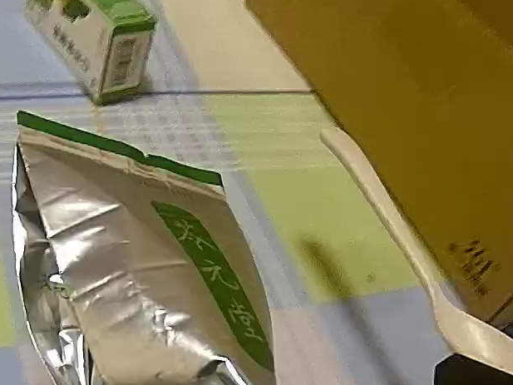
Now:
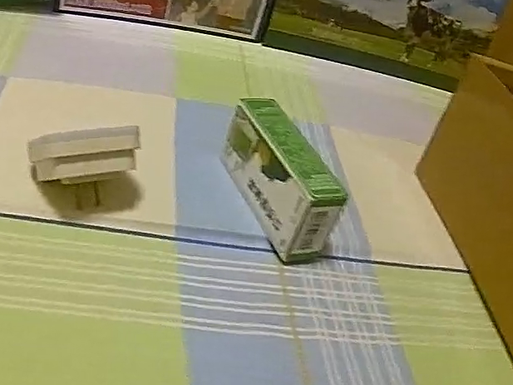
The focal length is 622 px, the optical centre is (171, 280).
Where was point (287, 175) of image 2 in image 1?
[86, 9]
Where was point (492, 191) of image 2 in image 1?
[326, 3]
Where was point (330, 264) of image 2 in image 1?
[153, 99]
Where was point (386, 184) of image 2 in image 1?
[214, 19]
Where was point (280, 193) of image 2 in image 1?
[83, 30]
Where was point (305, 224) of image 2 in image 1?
[113, 55]
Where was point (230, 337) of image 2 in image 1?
hidden
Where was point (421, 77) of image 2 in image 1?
out of view
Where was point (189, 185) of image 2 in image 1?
out of view
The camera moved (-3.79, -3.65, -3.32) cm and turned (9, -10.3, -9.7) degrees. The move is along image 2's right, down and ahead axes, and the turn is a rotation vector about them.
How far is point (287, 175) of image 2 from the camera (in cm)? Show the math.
Match in image 1: (86, 9)
Lens distortion: too large to triangulate
Depth ≈ 39.1 cm
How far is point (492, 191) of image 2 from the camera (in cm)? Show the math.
Match in image 1: (326, 3)
Lens distortion: too large to triangulate
Depth ≈ 41.5 cm
